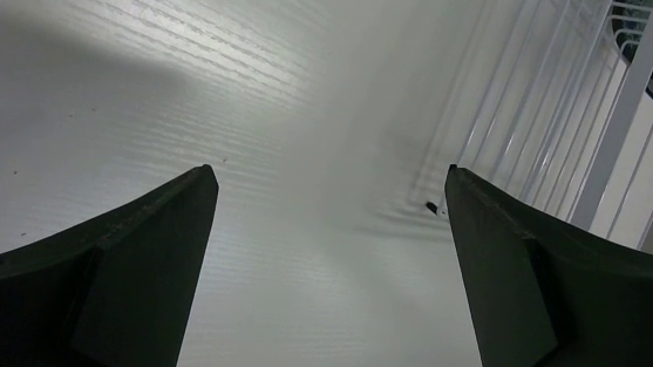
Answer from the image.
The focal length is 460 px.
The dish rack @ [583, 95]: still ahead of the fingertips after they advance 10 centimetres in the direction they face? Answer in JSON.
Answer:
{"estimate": true}
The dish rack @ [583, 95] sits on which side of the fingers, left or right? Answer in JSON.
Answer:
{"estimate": "right"}
